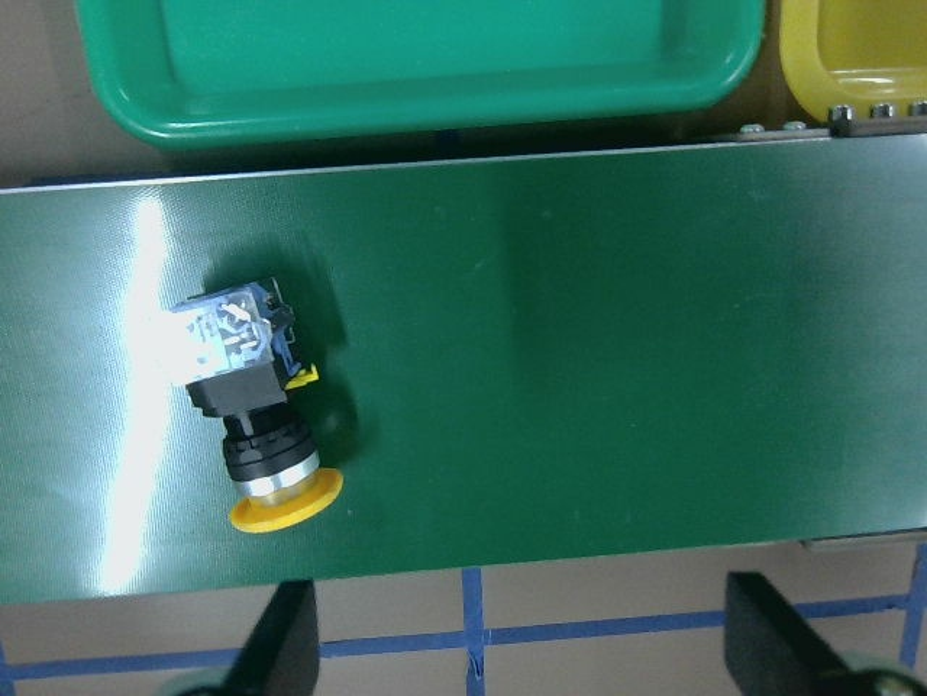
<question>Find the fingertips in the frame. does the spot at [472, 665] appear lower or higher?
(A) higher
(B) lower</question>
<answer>(B) lower</answer>
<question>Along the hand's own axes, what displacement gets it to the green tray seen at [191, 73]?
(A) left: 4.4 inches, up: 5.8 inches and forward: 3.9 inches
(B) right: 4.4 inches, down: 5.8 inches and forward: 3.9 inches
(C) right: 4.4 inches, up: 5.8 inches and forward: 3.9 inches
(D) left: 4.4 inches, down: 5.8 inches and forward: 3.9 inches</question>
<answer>(A) left: 4.4 inches, up: 5.8 inches and forward: 3.9 inches</answer>
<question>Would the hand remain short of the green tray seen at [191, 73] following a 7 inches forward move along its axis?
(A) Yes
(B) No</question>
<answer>(B) No</answer>
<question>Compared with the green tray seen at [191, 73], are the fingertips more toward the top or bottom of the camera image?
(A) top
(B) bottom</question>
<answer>(B) bottom</answer>
